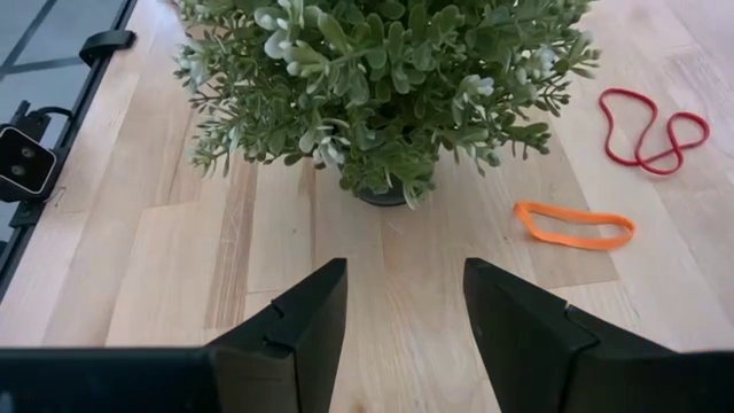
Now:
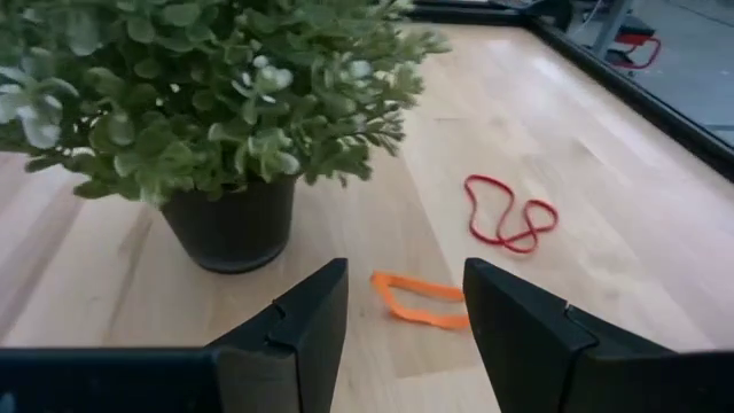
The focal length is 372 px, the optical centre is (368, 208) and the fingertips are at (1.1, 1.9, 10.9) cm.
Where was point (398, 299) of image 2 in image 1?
[538, 223]
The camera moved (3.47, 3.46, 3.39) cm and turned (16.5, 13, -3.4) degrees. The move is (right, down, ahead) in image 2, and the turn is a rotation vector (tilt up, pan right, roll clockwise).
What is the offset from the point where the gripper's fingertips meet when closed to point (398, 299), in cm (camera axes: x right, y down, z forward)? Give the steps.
Match in image 1: (538, 223)
Lens distortion: small
Corrected for the turn = (538, 223) rotated by (-16.5, -13, 3.4) degrees = (446, 337)
Disparity in x = 446 − 398 = 48 px
Pixels from centre = 446 − 368 = 78 px
Depth = (focal length × move right − pixels from centre × move ahead) ÷ disparity = (372 × 3.47 − 78 × 3.39) ÷ 48 = (1290.84 − 264.42) ÷ 48 = 1026.42 ÷ 48 = 21.4 cm
Right of the camera = (x − centre x) × depth ÷ focal length = (398 − 368) × 21.4 ÷ 372 = 1.7 cm
Down from the camera = (y − centre y) × depth ÷ focal length = (299 − 208) × 21.4 ÷ 372 = 5.2 cm
Offset = (right, down, depth) − fingertips = (1.7, 5.2, 21.4) − (1.1, 1.9, 10.9) = (0.6, 3.3, 10.5) cm
Between the fingers? no
